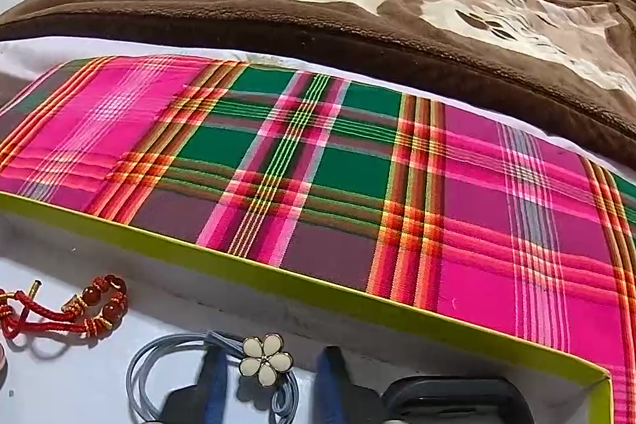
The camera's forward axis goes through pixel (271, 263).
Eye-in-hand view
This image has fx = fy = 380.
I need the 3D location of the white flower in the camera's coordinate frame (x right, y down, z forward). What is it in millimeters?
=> (-2, 29, 116)
